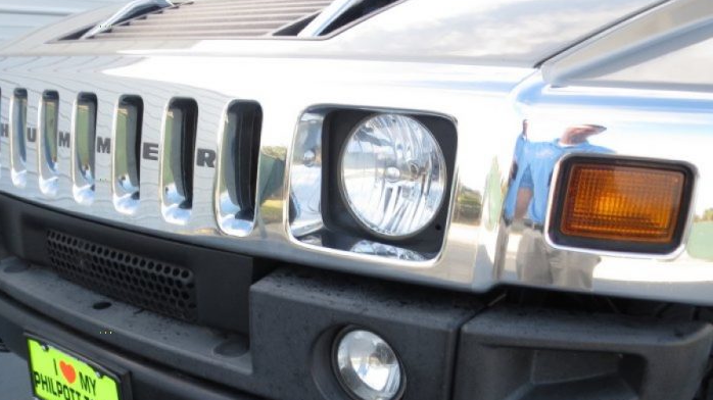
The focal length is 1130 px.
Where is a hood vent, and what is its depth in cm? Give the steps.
Pixel: (219, 19)
Edge pixels: (84, 36), (331, 1)
Size in pixels = √((331 − 84)² + (36 − 1)²) = 249 px
True size ≈ 51.9 cm
Distance = focal length × true size ÷ size in pixels = 1130 × 51.9 ÷ 249 = 235.5 cm
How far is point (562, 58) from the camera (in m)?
1.74
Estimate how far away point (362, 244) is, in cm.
185.0
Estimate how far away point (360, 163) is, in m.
1.84
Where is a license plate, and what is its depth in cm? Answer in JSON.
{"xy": [83, 395], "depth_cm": 230.1}
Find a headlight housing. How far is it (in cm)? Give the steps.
Pixel: (392, 175)
Edge pixels: (383, 114), (402, 237)
Size in pixels = √((402 − 383)² + (237 − 114)²) = 124 px
True size ≈ 20.0 cm
Distance = focal length × true size ÷ size in pixels = 1130 × 20.0 ÷ 124 = 182.3 cm
